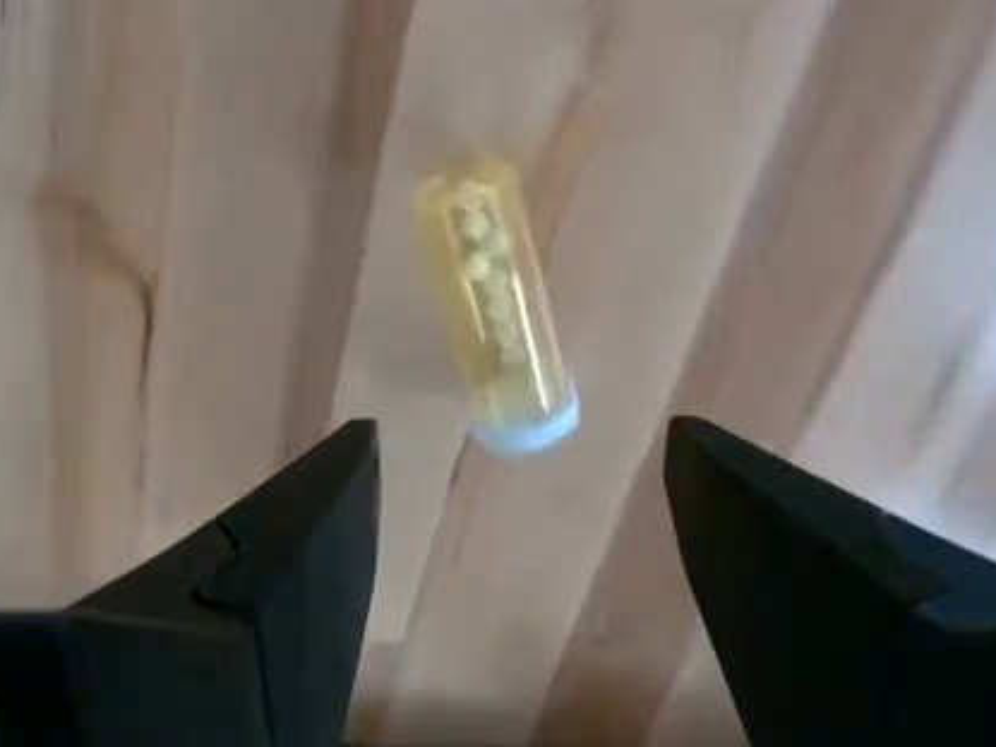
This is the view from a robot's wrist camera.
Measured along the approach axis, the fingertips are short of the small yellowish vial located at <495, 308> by 8.3cm.
